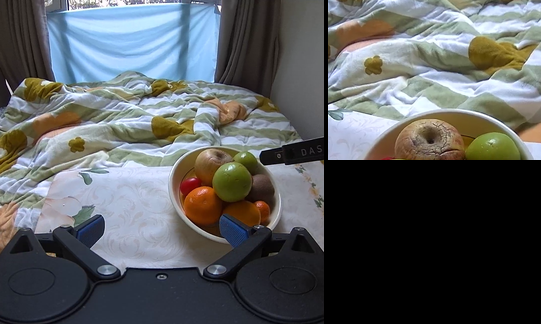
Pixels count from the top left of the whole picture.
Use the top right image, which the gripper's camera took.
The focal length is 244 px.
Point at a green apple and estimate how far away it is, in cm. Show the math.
Position in the image: (494, 156)
Edge pixels: (465, 158), (521, 157)
Apparent size = sqrt((521 - 465)**2 + (158 - 157)**2) = 56 px
True size ~ 5.2 cm
Depth = focal length * true size / apparent size = 244 * 5.2 / 56 = 22.7 cm
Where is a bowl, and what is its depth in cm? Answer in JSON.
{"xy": [376, 144], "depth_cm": 26.3}
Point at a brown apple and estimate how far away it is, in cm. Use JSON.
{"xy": [430, 149], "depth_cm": 21.3}
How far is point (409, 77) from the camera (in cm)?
67.0
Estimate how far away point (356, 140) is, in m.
0.314
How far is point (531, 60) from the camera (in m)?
0.552
